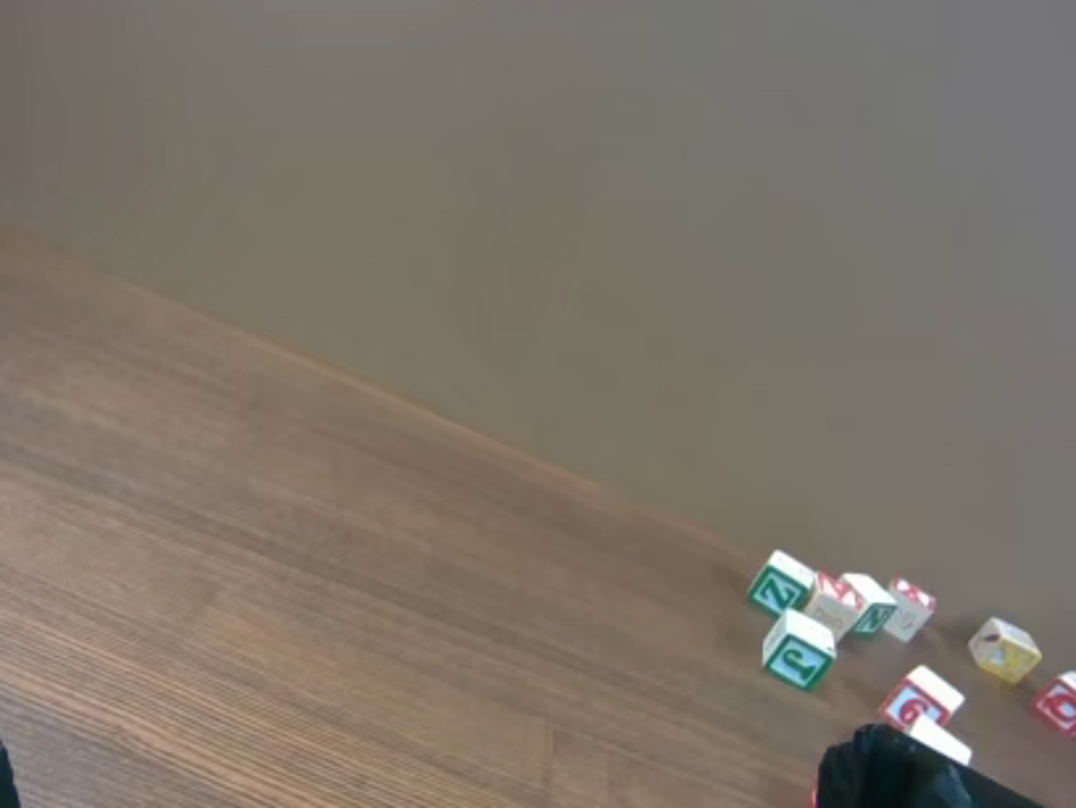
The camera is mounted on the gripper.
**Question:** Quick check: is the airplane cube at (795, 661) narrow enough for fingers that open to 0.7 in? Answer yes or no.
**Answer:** no

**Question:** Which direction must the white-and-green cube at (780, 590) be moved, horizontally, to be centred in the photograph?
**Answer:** left

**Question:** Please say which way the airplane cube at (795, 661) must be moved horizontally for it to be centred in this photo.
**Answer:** left

